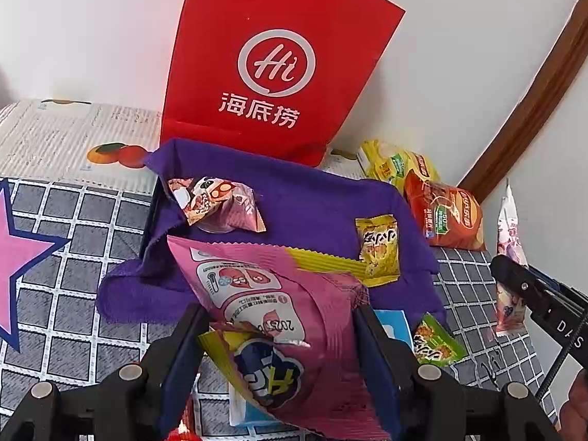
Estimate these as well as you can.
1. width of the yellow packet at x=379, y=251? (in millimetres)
46 millimetres
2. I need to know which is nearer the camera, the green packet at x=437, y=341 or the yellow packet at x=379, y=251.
the green packet
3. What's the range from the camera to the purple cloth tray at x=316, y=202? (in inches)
16.2 inches
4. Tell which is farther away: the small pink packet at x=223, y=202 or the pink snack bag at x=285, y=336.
the small pink packet
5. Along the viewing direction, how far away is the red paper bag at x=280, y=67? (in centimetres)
31.2 centimetres
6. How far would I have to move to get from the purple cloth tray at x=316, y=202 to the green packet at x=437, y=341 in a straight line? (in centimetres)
23.0 centimetres
